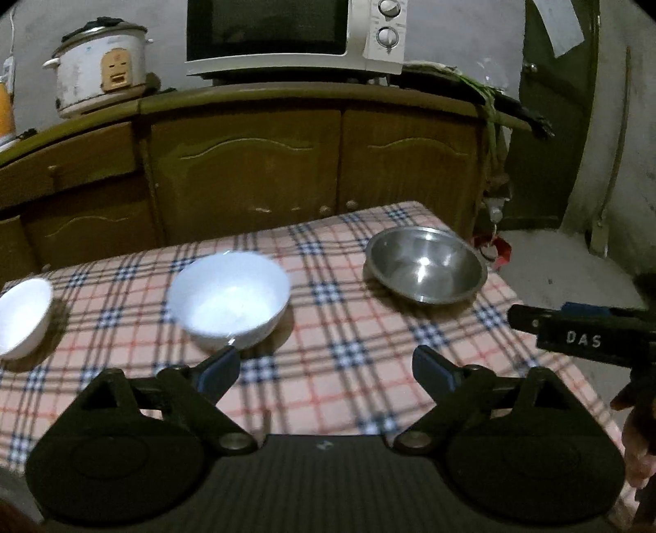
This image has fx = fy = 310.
<question>Estimate the distance from the camera to pixel column 300, row 330.</question>
<answer>About 35.2 centimeters.</answer>
<question>What depth would a depth sensor at the camera report for the checked tablecloth at column 328, row 369?</question>
<answer>The checked tablecloth at column 328, row 369 sits about 31.1 centimeters away.</answer>
<question>Judging from the image, how far is the large white bowl at column 229, row 299 from the checked tablecloth at column 328, row 369?</question>
<answer>Estimated: 14.0 centimeters.</answer>
<question>Find the difference in distance from the camera, the brown cabinet at column 286, row 163 versus the steel bowl at column 425, row 264.</question>
<answer>11.4 centimeters more distance.</answer>
<question>What depth would a depth sensor at the camera report for the microwave at column 286, row 37?</question>
<answer>I'd say 46.5 centimeters.</answer>
